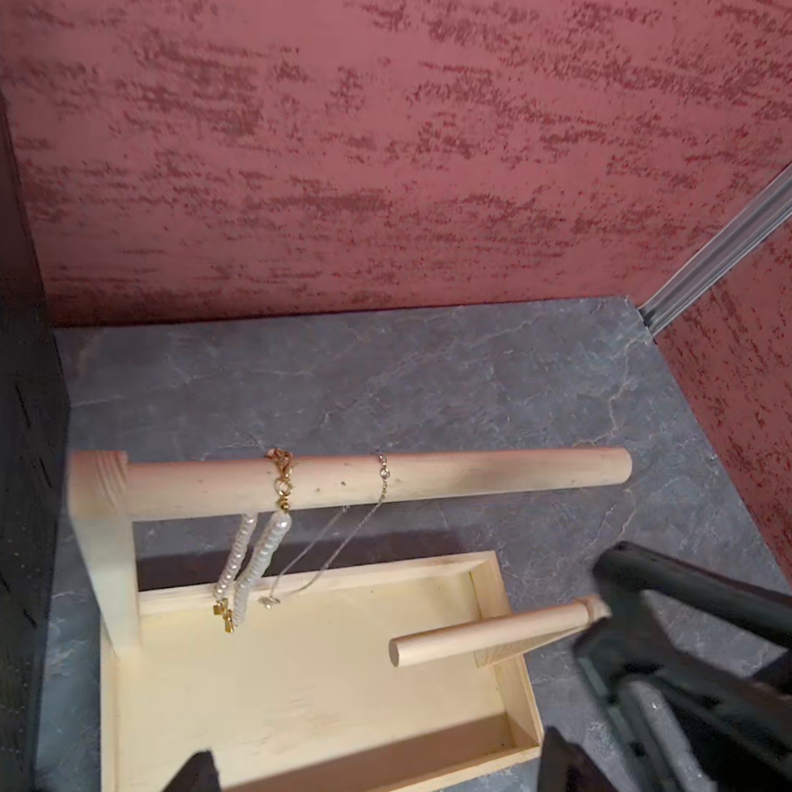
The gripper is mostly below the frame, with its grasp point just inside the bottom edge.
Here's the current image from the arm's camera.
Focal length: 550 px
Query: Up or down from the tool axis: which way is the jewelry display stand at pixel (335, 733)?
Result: down
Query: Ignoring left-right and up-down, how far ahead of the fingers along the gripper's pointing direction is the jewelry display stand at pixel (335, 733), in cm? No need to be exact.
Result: 21 cm
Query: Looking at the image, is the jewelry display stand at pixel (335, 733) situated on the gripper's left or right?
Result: left
